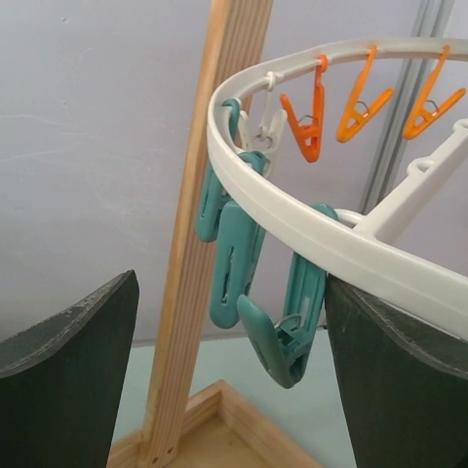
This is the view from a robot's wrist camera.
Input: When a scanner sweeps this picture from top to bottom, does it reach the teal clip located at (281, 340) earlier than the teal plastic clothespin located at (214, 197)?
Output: No
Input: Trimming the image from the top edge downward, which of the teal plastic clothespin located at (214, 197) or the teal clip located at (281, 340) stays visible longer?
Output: The teal clip
